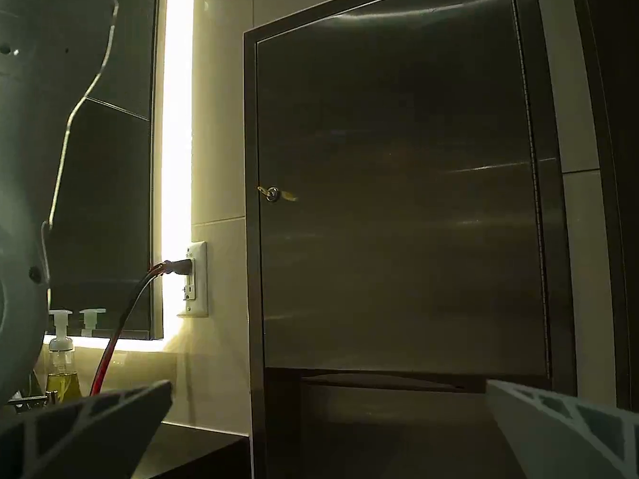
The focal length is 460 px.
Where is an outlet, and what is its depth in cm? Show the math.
Position in the image: (196, 304)
Endpoints: (193, 243), (193, 317)
Size in pixels = 317 - 243 = 74 px
Actual size ~ 11.8 cm
Distance from the camera = focal length * actual size / size in pixels = 460 * 11.8 / 74 = 73.4 cm
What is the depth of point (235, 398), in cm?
69.0
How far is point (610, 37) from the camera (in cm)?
26.2
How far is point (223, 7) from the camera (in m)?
0.749
